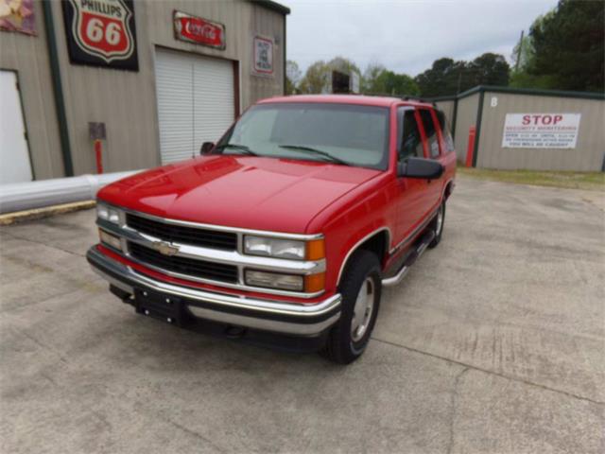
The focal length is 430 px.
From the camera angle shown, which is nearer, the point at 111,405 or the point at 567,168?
the point at 111,405

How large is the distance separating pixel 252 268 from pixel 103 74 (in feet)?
27.7

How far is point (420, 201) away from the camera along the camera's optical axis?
13.8ft

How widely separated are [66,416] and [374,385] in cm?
190

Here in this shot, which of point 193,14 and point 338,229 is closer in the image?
point 338,229

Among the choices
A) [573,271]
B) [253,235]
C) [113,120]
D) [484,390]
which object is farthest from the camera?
[113,120]

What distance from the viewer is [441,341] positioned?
3.46 meters

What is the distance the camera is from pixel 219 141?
4.23 metres

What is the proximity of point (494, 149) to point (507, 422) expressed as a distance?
47.0 feet

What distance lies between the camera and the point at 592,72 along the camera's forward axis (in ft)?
96.5

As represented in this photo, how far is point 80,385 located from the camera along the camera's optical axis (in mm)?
2773

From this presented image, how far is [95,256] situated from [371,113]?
255 cm

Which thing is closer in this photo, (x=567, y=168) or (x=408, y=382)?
(x=408, y=382)

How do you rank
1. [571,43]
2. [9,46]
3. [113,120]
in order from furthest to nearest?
1. [571,43]
2. [113,120]
3. [9,46]

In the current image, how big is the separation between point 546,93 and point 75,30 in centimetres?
1377

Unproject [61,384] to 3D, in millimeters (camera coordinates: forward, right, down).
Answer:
(2775, -1563, 1023)

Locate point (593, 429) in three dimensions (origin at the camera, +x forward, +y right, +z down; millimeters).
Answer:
(2506, 1706, 1190)

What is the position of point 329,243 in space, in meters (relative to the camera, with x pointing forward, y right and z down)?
(2.46, 0.15, 0.10)

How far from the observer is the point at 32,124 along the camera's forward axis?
26.3 ft

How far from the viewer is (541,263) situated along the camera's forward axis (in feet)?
17.8

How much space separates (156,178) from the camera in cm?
319

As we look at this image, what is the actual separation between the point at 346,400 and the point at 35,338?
244cm

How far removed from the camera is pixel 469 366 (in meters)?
3.12
